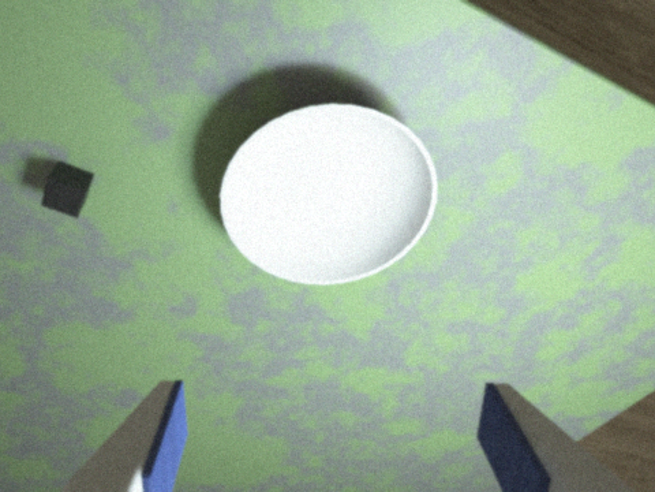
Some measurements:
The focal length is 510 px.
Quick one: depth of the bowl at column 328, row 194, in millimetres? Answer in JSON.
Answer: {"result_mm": 476}
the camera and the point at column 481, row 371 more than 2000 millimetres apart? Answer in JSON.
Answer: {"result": false}
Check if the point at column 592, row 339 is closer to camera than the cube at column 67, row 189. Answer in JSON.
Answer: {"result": false}
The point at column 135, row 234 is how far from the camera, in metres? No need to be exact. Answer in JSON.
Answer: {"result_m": 0.49}
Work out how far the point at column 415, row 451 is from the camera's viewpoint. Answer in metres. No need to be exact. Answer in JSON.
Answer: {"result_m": 0.80}
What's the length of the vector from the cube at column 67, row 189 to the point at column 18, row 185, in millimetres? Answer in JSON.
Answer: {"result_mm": 67}
